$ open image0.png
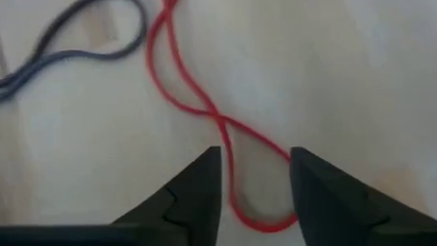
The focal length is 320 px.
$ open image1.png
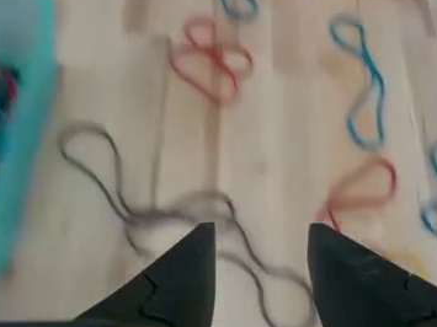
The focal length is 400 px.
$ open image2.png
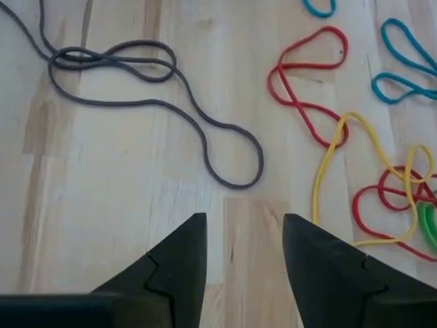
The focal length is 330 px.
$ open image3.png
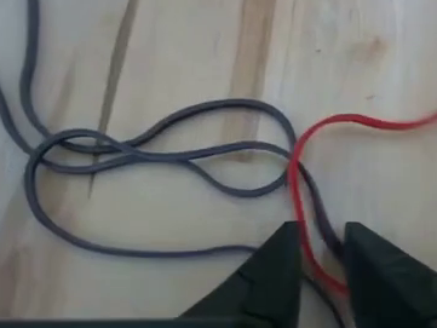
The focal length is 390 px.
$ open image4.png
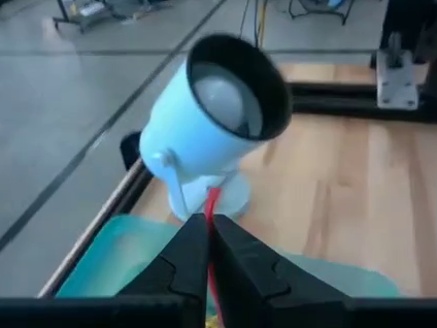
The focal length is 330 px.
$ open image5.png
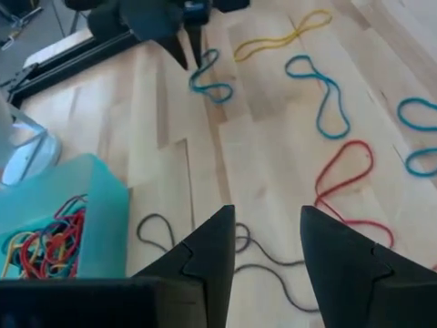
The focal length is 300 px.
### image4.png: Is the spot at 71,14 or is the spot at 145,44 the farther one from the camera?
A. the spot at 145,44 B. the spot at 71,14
B.

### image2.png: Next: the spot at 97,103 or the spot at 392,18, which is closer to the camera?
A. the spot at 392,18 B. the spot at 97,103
B.

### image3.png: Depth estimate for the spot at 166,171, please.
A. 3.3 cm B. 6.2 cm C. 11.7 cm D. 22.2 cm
C.

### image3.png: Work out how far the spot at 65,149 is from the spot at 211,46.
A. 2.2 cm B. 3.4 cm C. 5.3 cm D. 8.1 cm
C.

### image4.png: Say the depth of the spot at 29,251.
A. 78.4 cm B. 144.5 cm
B.

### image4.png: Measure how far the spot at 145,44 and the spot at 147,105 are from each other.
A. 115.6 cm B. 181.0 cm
A.

